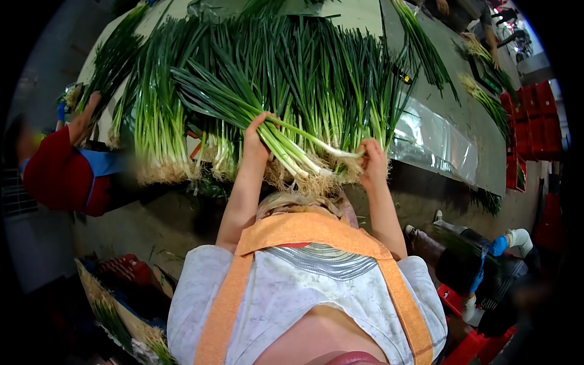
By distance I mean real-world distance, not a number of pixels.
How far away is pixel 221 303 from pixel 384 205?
1.208 feet

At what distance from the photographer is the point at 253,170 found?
1.297 ft

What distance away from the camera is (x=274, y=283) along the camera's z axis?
0.682 feet

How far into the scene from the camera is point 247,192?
1.297 ft

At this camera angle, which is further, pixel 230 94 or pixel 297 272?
pixel 230 94

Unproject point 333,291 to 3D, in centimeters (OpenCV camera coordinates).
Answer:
(5.7, 13.7, 20.0)

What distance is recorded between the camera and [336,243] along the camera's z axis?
0.25 metres

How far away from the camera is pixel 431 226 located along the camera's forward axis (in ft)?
2.94

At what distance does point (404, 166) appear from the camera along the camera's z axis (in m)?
1.33

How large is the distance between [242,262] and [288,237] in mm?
72

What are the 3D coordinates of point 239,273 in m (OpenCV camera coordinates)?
(-0.063, 0.119, 0.217)

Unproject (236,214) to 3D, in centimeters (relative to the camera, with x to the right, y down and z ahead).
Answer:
(-10.7, 7.2, 38.4)

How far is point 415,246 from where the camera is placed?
48.77 inches

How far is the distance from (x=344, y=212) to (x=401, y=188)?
1.18 m

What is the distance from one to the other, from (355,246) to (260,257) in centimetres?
13.4

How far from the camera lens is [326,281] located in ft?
0.69

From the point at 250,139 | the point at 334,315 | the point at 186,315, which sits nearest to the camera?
the point at 186,315

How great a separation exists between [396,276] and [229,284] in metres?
0.22

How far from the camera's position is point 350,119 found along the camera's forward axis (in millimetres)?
577

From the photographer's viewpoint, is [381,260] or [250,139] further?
[250,139]

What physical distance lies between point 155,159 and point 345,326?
67.1cm

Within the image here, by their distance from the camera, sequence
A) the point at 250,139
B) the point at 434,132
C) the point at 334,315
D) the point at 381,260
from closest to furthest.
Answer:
the point at 334,315 → the point at 381,260 → the point at 250,139 → the point at 434,132

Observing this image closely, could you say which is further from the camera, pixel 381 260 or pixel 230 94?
pixel 230 94
